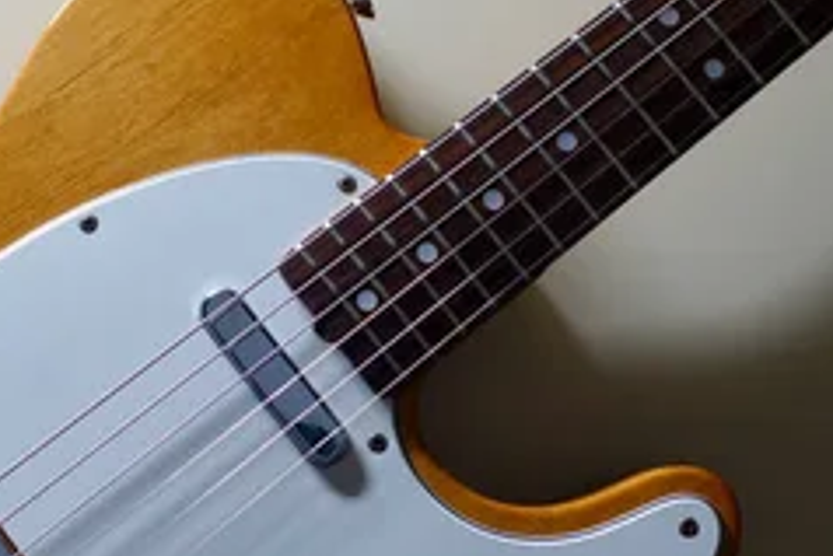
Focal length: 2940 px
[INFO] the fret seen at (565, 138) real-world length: 0.052 m
